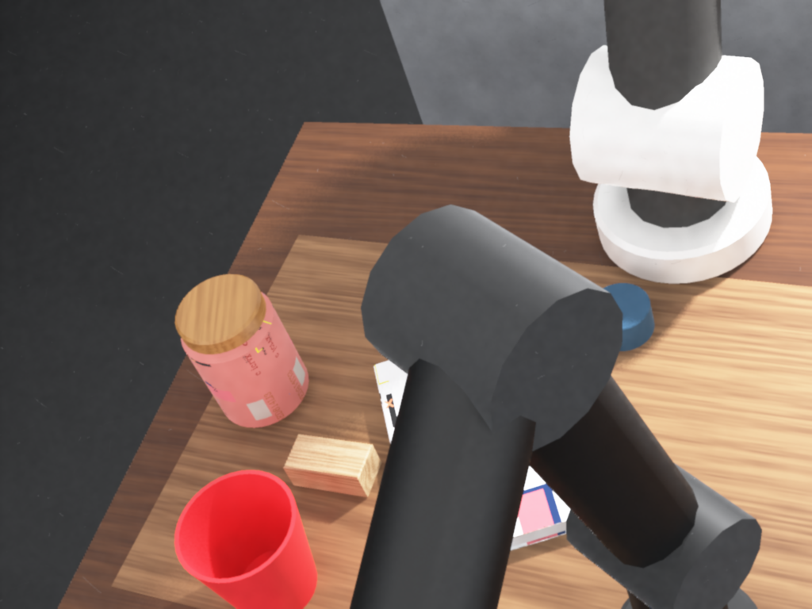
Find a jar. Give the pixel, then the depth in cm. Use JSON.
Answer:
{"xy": [242, 350], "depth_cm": 94.6}

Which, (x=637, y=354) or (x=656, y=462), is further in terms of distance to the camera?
(x=637, y=354)

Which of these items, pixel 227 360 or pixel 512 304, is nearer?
pixel 512 304

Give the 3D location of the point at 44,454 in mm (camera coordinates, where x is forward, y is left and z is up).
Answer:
(2138, 584, -242)

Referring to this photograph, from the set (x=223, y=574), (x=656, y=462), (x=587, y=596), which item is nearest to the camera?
(x=656, y=462)

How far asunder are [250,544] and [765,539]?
13.66 inches

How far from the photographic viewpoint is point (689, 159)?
905 millimetres

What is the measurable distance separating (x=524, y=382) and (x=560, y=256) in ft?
1.90

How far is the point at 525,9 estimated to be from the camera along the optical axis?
1.34m

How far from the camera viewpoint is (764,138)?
1066mm

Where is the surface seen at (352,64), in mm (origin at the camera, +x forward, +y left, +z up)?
(2582, 104, 467)

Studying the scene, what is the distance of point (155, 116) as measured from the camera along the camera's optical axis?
8.686 feet

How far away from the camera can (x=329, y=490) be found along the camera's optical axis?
0.95m

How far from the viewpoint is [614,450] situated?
1.846 ft

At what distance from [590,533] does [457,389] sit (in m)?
0.24

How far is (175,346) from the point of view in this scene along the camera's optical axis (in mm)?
2216

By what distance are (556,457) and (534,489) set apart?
1.147ft

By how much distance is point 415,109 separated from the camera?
244.4 cm

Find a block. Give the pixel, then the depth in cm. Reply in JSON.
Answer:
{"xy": [332, 465], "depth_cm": 94.0}
